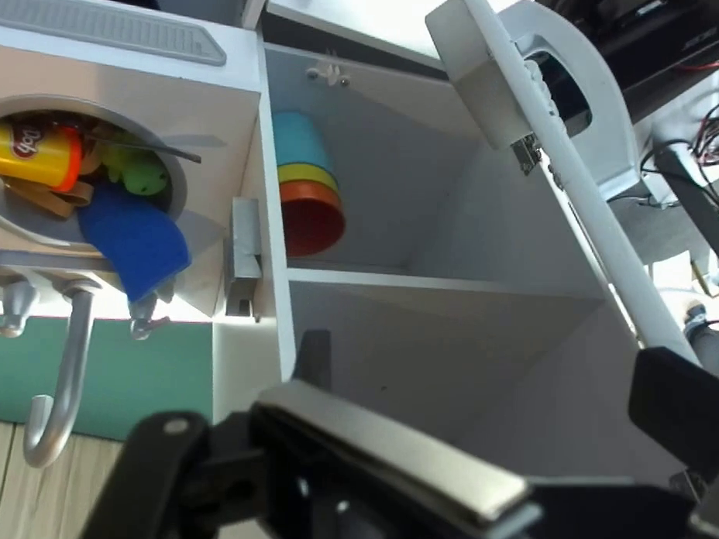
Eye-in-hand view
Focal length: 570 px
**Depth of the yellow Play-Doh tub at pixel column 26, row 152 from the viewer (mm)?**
420

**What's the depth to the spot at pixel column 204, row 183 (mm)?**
473

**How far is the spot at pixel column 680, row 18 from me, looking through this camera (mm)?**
1557

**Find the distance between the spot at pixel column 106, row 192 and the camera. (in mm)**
483

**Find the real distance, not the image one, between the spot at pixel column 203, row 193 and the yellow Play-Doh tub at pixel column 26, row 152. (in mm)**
127

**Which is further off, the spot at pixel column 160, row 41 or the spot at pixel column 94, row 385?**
spot at pixel column 94, row 385

